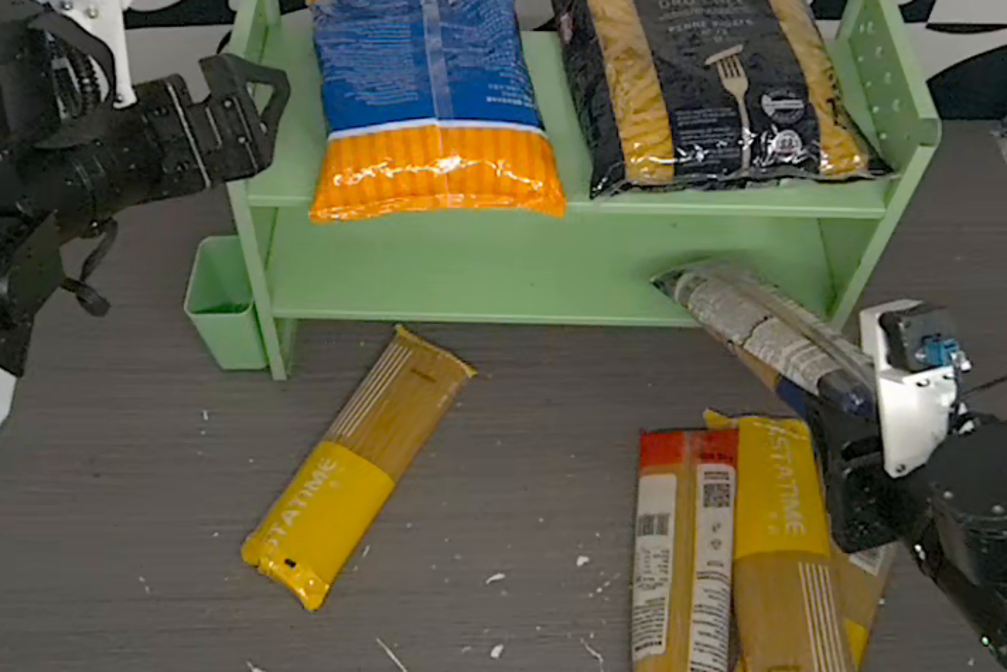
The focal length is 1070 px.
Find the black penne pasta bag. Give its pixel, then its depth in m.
(686, 78), 0.809 m
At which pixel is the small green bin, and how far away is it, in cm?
(229, 319), 95.2 cm
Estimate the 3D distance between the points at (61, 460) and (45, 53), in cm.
58.5
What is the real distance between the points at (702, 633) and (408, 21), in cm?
52.4
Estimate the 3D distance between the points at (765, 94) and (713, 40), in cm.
7.1
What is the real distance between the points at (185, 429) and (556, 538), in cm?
35.0
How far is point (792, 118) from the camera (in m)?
0.781
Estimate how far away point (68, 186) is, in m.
0.527
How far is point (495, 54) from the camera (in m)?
0.821
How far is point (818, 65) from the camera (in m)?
0.822
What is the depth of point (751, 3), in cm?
88.3
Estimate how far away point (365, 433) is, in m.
0.952
